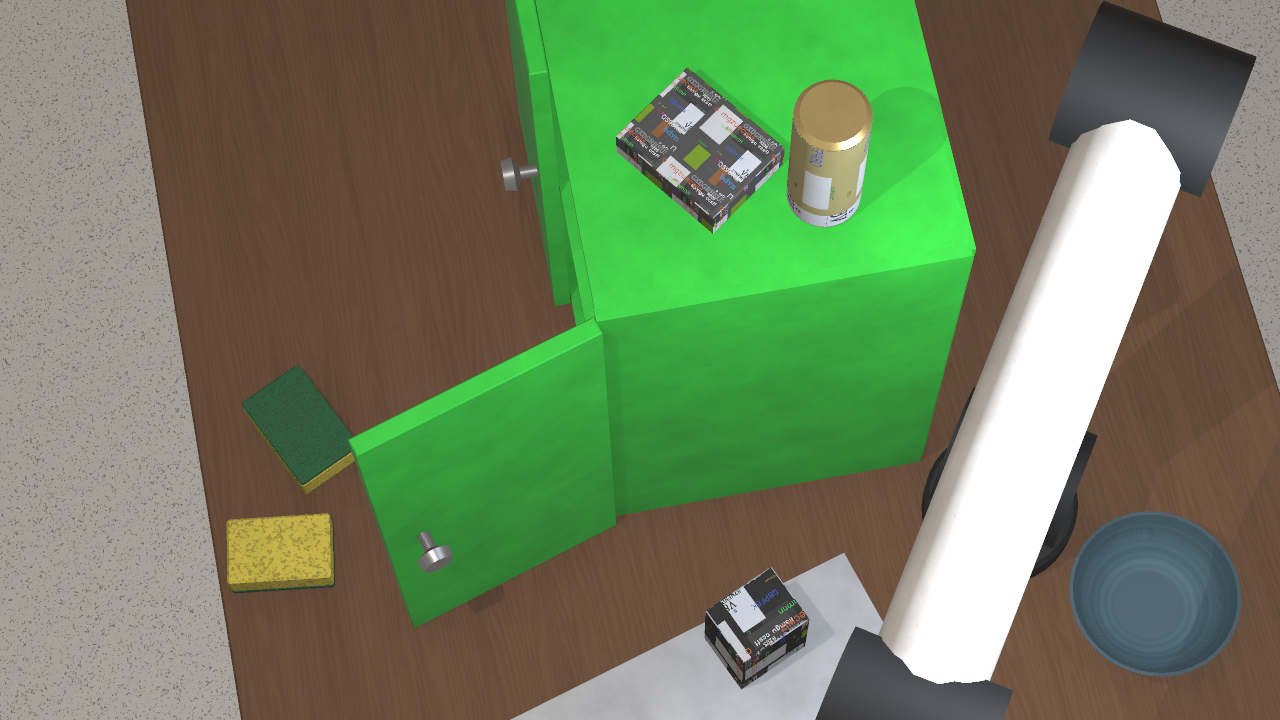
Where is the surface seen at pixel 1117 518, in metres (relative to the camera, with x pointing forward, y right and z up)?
(2.271, 0.400, -0.133)

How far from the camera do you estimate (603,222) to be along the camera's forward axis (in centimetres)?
192.8

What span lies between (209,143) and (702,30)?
0.643 meters

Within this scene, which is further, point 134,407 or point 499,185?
point 134,407

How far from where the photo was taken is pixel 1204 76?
1.751m

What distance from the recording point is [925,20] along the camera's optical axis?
8.164ft

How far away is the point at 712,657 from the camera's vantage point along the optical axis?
7.463ft

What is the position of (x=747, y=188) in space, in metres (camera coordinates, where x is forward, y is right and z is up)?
(1.914, 0.076, 0.121)

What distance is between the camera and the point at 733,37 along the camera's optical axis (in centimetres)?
198.0

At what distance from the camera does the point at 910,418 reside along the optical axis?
222.4 cm

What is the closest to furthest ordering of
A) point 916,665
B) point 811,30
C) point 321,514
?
1. point 916,665
2. point 811,30
3. point 321,514

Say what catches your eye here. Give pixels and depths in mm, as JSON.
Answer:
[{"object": "box", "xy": [700, 150], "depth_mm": 1917}, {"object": "can", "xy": [828, 152], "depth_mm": 1805}]

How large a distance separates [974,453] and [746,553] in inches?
23.74

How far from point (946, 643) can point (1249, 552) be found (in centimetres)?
68.8

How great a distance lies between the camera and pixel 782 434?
2.202 metres

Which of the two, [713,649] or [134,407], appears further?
[134,407]

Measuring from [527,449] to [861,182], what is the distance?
33.9 centimetres

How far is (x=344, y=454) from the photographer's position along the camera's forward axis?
2.313m
